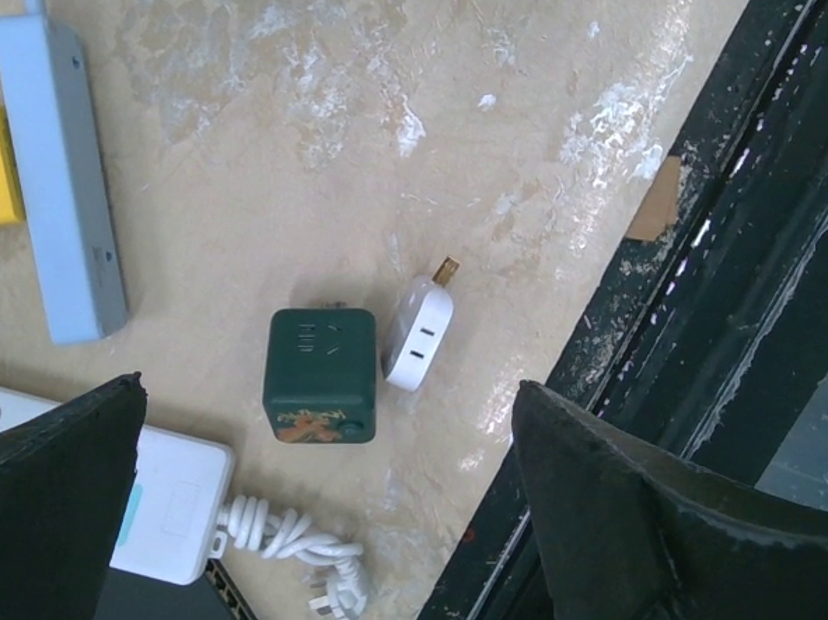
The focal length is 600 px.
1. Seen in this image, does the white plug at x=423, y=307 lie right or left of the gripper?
right
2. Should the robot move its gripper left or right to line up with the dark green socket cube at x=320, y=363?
left
